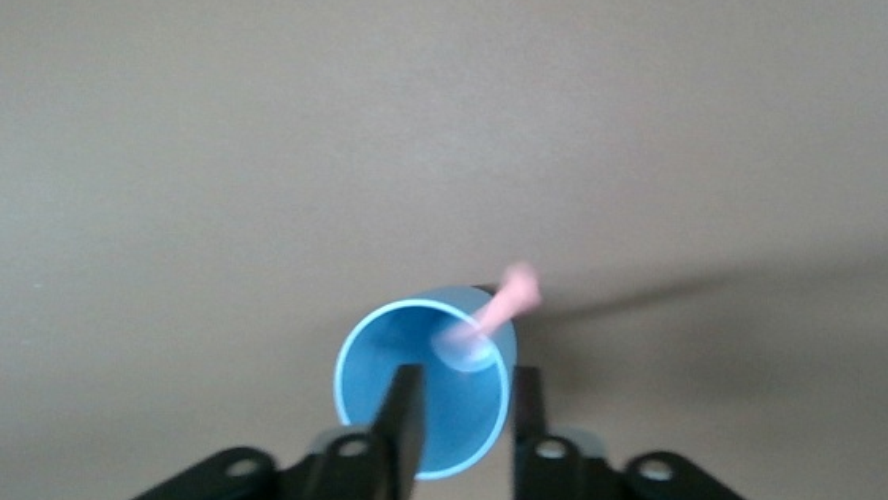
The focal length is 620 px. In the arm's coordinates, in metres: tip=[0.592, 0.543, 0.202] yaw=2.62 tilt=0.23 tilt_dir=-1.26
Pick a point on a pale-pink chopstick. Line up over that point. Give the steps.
Pale-pink chopstick: pixel (503, 308)
Where the gripper would land: (548, 292)
Error right in the picture ≈ -0.026 m
Error up in the picture ≈ -0.008 m
Picture right, in the arm's axes = (cos(yaw), sin(yaw)) = (cos(2.62), sin(2.62)) = (-0.867, 0.498)
Picture up, in the arm's axes = (-sin(yaw), cos(yaw)) = (-0.498, -0.867)
Move = error right × picture right + error up × picture up = -0.026 × (-0.867, 0.498) + (-0.008) × (-0.498, -0.867) = (0.027, -0.006) m
Target = tip + move = (0.592, 0.543) + (0.027, -0.006) = (0.619, 0.537) m
Length of the move = √(0.027² + (-0.006)²) = 0.028 m
Lined up to begin with (within 0.02 m)? 0.028 ≥ 0.02, so no
